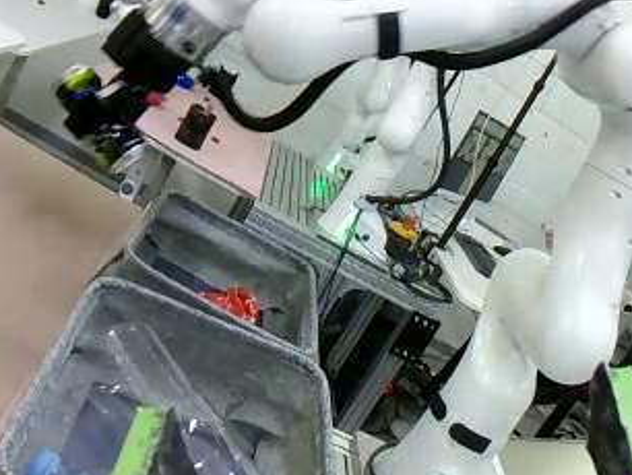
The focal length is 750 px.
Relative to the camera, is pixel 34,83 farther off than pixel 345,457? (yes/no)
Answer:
yes
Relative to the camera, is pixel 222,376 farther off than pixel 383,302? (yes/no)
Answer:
no
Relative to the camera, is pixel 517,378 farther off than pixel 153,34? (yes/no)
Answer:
yes
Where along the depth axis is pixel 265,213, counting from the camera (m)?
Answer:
2.052 metres
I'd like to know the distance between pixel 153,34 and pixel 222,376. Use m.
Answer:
0.381 metres
